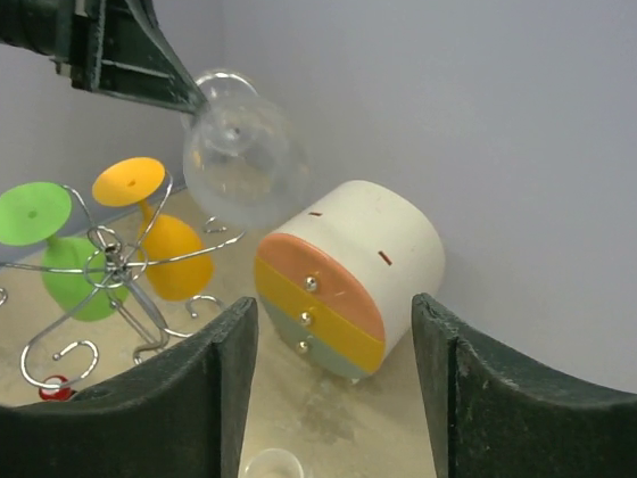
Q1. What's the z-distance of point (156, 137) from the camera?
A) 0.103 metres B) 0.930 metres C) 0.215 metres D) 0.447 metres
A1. B

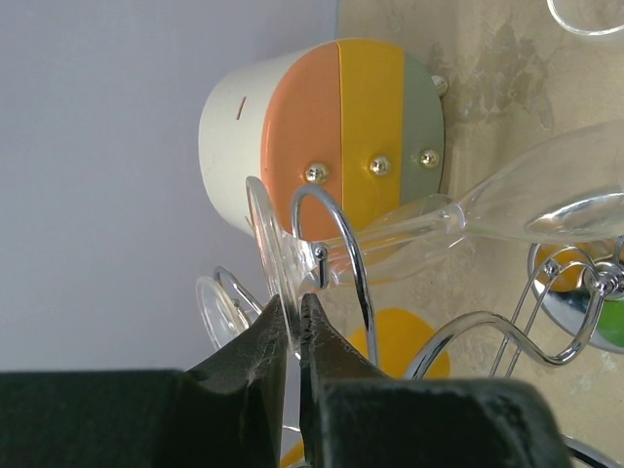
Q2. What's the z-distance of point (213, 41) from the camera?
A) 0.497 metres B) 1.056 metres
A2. A

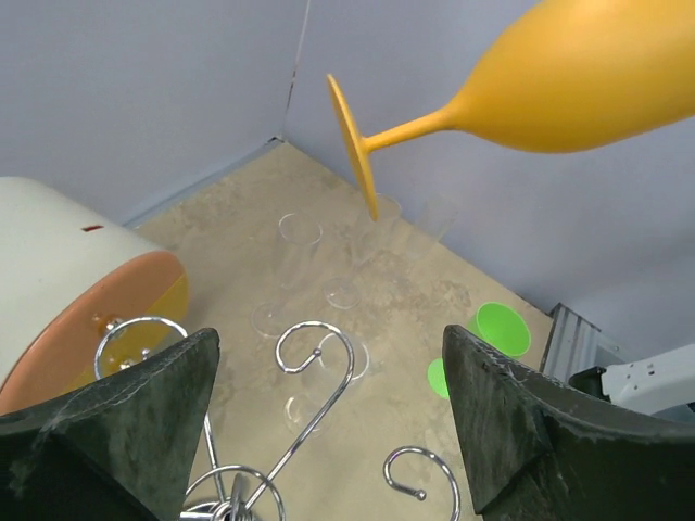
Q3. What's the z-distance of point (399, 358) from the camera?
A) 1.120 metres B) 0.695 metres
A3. B

